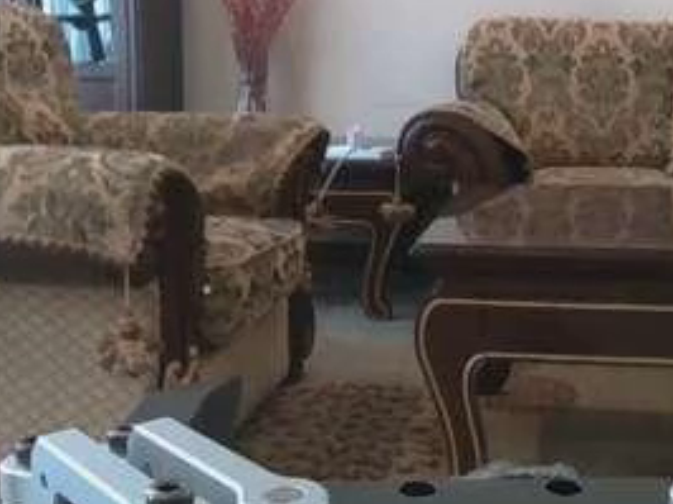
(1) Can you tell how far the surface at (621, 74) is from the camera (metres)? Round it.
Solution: 3.3
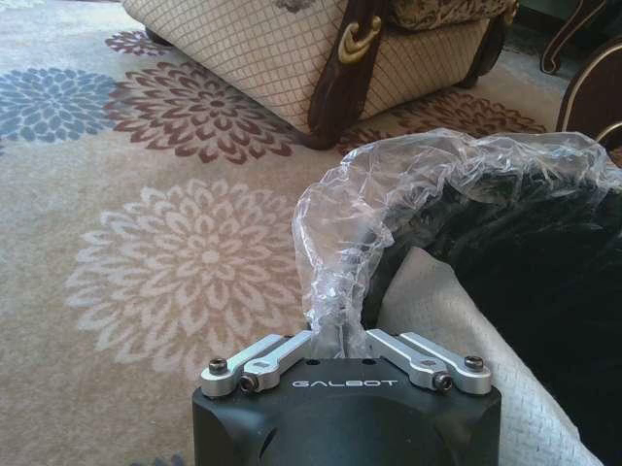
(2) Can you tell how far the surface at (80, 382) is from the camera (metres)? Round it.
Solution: 0.5
